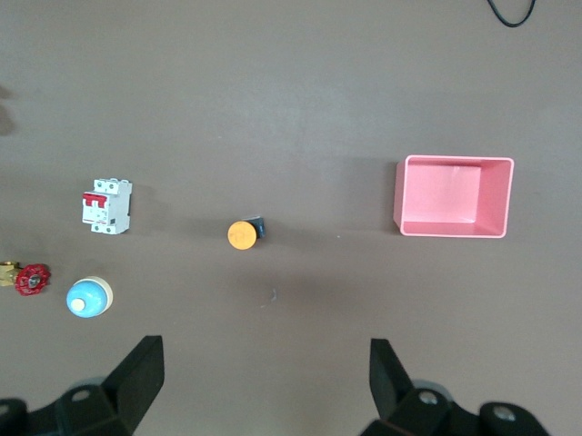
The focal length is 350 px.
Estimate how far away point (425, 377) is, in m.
0.587
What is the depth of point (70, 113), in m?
0.532
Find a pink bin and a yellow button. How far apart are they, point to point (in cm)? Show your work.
Pink bin: pixel (447, 195), depth ≈ 54.0 cm
Yellow button: pixel (241, 232), depth ≈ 47.7 cm
Gap in the image plane ≈ 31.3 cm
Depth gap = 54.0 - 47.7 = 6.3 cm
Total distance = √(gap in the image plane² + depth gap²) = √(31.3² + 6.3²) = 31.9 cm
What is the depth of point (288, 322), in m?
0.577
